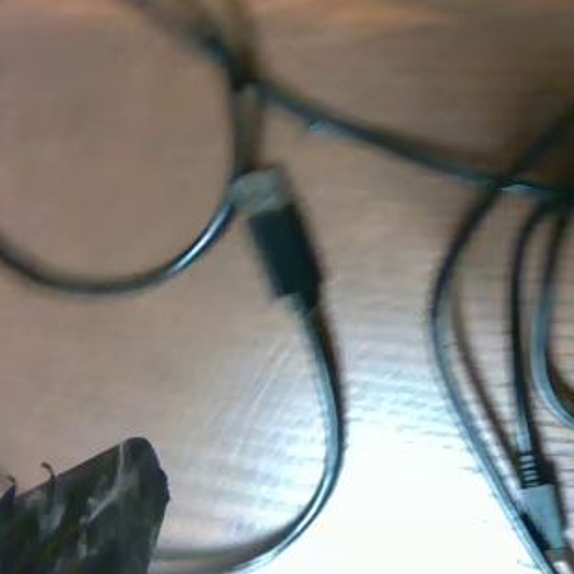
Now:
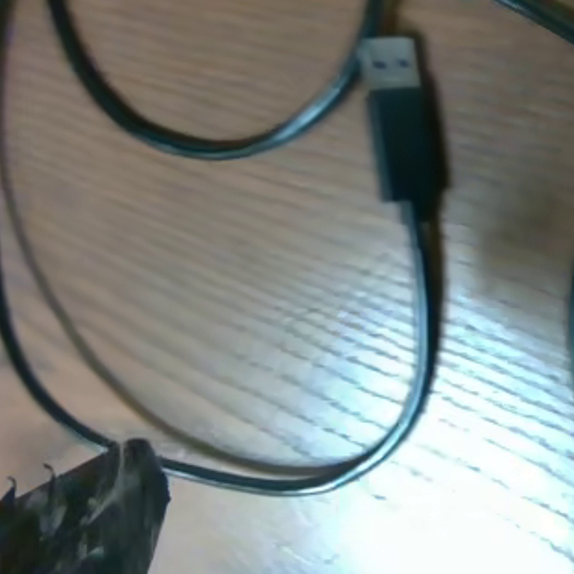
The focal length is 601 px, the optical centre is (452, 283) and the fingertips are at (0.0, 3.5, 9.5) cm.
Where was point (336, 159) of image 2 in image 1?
[228, 274]
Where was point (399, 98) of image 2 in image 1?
[272, 216]
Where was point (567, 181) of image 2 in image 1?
[413, 255]
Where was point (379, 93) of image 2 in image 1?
[256, 215]
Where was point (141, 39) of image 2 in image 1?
[38, 211]
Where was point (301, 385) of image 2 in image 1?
[234, 469]
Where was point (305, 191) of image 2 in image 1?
[206, 305]
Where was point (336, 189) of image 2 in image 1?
[233, 298]
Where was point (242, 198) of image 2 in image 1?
[151, 324]
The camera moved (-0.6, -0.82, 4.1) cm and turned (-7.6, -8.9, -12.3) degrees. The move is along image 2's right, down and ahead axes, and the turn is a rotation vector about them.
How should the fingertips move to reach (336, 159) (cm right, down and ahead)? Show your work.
Match in image 1: (228, 274)
Lens distortion: small
Without the rotation = (228, 274) rotated by (7.6, 8.9, 12.3) degrees = (341, 160)
Parallax in x = 341 - 336 = 5 px, too small to triangulate
Depth by eye ≈ 16.1 cm
Right of the camera = (x - centre x) · depth / focal length = (336 - 452) · 16.1 / 601 = -3.1 cm
Down from the camera = (y - centre y) · depth / focal length = (159 - 283) · 16.1 / 601 = -3.3 cm
Offset = (right, down, depth) - fingertips = (-3.1, -3.3, 16.1) - (0.0, 3.5, 9.5) = (-3.1, -6.8, 6.6) cm
Between the fingers? no
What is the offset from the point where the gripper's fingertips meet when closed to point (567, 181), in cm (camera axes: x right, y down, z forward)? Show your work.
Match in image 1: (413, 255)
Lens distortion: small
Without the rotation = (413, 255) rotated by (7.6, 8.9, 12.3) degrees = (522, 177)
Parallax in x = 522 - 567 = -45 px
Pixels from centre = 522 - 452 = 70 px
Depth = (focal length · move right - pixels from centre · move ahead) / parallax = (601 · (-0.6) - 70 · 4.1) / (-45) = (-360.6 - 287) / (-45) = -647.6 / (-45) = 14.4 cm
Right of the camera = (x - centre x) · depth / focal length = (567 - 452) · 14.4 / 601 = 2.8 cm
Down from the camera = (y - centre y) · depth / focal length = (181 - 283) · 14.4 / 601 = -2.4 cm
Offset = (right, down, depth) - fingertips = (2.8, -2.4, 14.4) - (0.0, 3.5, 9.5) = (2.8, -5.9, 4.9) cm
Between the fingers? no
